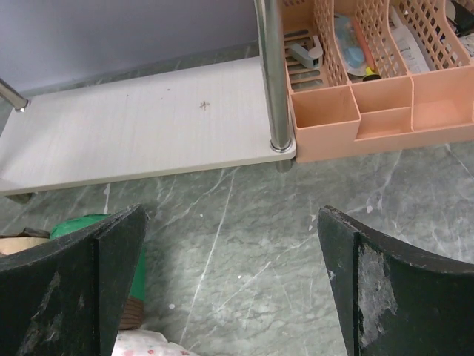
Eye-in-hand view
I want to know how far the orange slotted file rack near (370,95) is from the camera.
40.4cm
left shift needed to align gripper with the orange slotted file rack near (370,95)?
no
